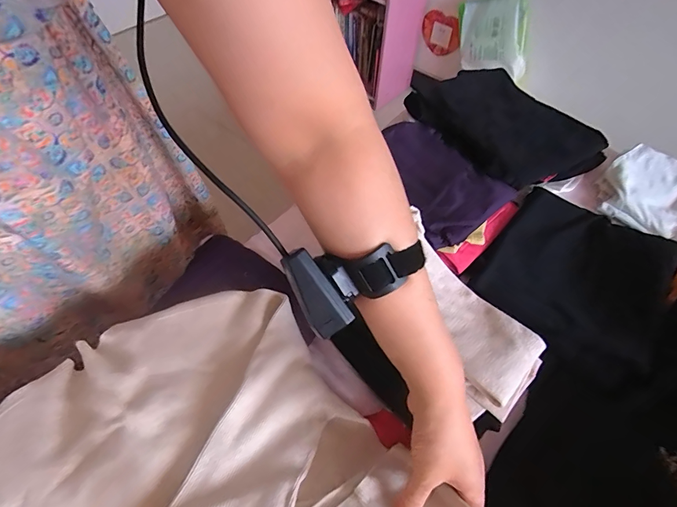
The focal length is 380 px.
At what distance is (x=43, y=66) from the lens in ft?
1.247

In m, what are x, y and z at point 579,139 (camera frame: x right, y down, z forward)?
(0.442, -0.210, 0.664)

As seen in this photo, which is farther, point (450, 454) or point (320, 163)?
point (450, 454)

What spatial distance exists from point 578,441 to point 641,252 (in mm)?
295

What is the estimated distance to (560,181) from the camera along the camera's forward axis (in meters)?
0.652

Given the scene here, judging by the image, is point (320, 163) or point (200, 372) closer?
point (320, 163)

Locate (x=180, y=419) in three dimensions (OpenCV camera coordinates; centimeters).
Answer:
(-15.8, 16.6, 39.9)

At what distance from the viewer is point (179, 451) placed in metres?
0.378

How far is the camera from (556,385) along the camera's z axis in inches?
18.54

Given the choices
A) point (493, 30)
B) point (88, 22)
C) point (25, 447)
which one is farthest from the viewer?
point (493, 30)

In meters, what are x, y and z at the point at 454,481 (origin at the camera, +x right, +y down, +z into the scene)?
(0.098, 0.191, 0.325)

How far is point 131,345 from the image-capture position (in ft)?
1.488

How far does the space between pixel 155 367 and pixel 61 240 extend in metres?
0.198

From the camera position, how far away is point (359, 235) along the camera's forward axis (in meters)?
0.274

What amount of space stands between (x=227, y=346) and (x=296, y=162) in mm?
281

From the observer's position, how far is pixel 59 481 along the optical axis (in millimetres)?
360

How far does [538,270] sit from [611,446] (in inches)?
8.99

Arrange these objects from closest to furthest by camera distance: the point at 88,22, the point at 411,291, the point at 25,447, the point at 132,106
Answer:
1. the point at 411,291
2. the point at 25,447
3. the point at 88,22
4. the point at 132,106

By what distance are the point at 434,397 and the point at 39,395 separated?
1.317ft

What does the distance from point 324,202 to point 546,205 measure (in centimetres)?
50.3

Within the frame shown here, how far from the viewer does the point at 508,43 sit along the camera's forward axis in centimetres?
131.5

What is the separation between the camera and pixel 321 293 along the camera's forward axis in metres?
0.288

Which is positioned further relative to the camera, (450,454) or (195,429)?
(195,429)
